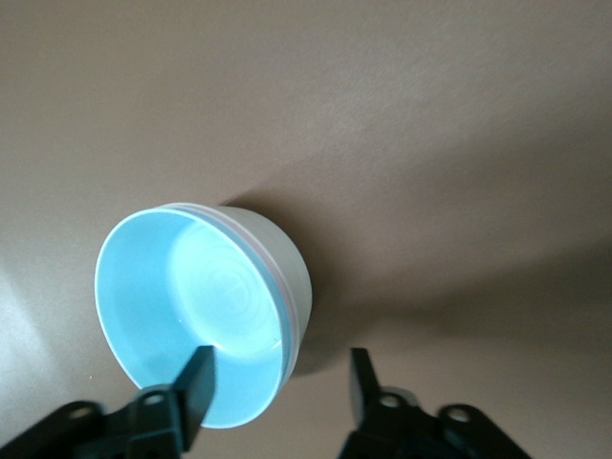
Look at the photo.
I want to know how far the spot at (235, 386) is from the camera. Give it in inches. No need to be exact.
8 in

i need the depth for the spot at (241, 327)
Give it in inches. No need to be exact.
9 in

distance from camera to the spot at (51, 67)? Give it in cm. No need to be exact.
26 cm

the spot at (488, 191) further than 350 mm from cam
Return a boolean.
False

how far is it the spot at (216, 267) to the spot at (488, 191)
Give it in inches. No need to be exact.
6 in

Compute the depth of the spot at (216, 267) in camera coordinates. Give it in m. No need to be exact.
0.23 m

